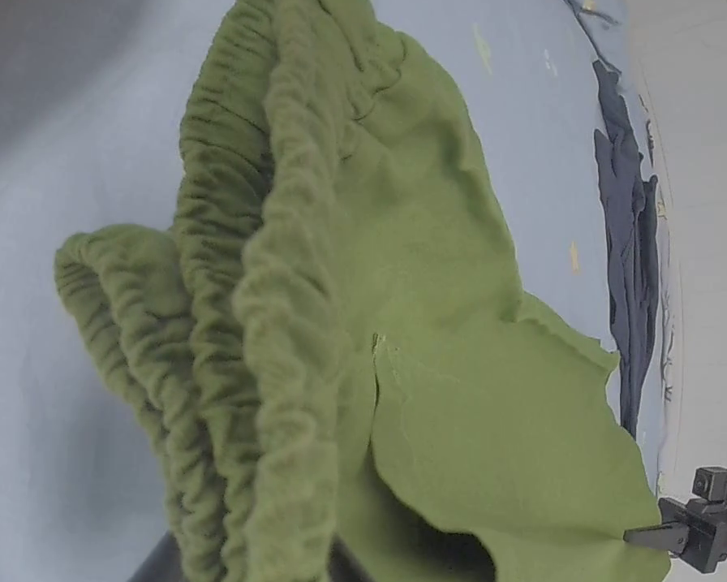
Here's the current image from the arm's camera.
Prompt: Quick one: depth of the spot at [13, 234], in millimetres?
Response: 98 millimetres.

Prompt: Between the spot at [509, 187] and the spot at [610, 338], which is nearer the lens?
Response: The spot at [509, 187].

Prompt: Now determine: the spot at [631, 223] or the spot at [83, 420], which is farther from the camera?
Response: The spot at [631, 223].

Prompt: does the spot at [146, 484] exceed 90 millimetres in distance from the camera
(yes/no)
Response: Yes.

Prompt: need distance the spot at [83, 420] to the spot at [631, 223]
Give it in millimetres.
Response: 764 millimetres.

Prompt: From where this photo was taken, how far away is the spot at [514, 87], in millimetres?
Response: 386 millimetres.

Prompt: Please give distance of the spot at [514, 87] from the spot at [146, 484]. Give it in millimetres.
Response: 432 millimetres.

